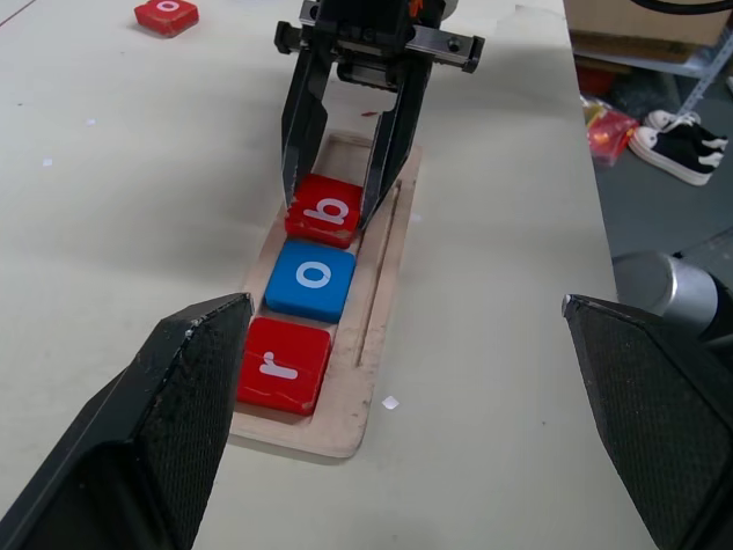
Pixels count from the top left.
Question: Find a wooden tray and give the pixel. Not visible? Then just say "null".
Answer: (x=379, y=287)

